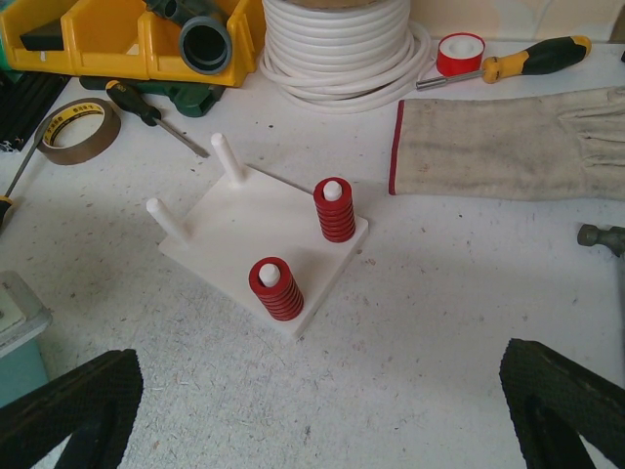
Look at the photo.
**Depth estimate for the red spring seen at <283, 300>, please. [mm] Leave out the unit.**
269

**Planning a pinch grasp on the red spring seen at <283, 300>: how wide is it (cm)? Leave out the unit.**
2.7

